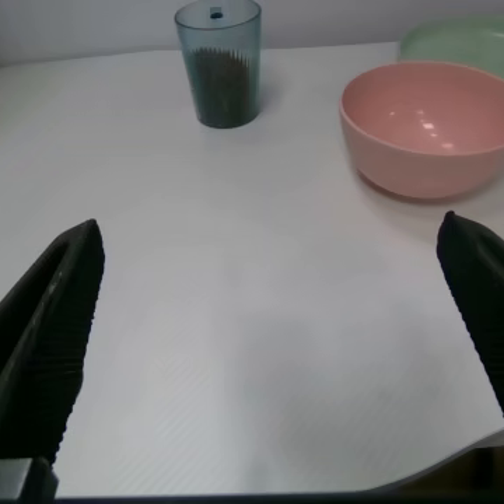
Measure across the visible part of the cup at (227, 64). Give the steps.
Actual span ≈ 7.4 cm
Endpoints: (185, 64), (259, 64)
Span in pixels = 259 − 185 = 74 px
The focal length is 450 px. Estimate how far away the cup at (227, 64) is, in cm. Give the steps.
Distance = focal length × actual span / span in pixels = 450 × 7.4 / 74 = 45.0 cm
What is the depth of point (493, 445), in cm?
25.3
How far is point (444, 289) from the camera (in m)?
0.326
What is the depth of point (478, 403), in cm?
26.6
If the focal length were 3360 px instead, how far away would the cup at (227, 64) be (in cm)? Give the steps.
Distance = focal length × actual span / span in pixels = 3360 × 7.4 / 74 = 336.0 cm
